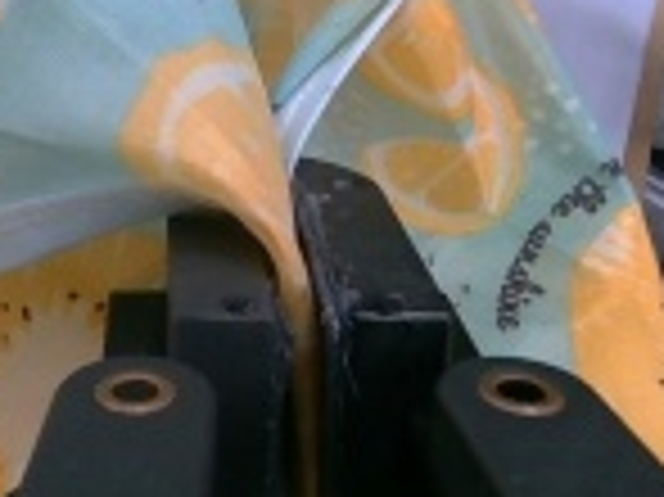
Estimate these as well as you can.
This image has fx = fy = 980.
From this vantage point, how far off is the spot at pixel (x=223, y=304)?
8.5 centimeters from the camera.

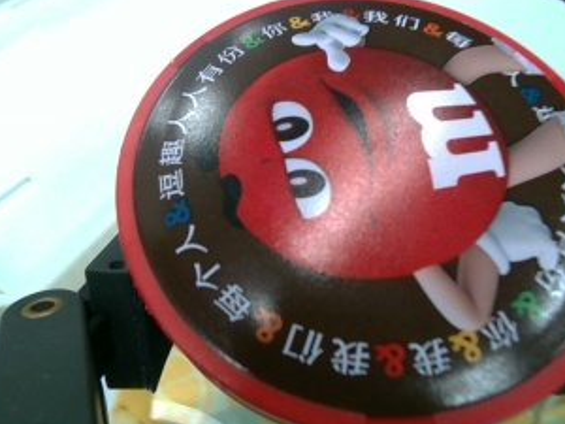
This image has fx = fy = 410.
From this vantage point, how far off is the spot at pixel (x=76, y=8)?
29.8 centimeters from the camera.

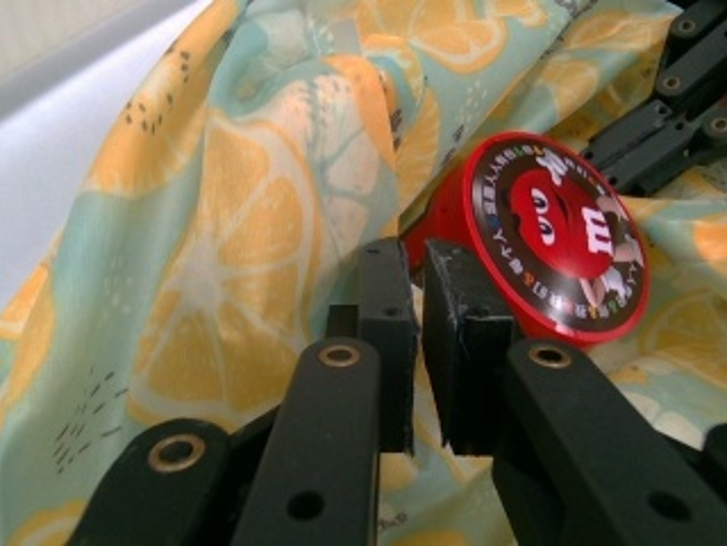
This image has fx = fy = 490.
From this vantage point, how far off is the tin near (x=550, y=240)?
12.7 centimeters from the camera.

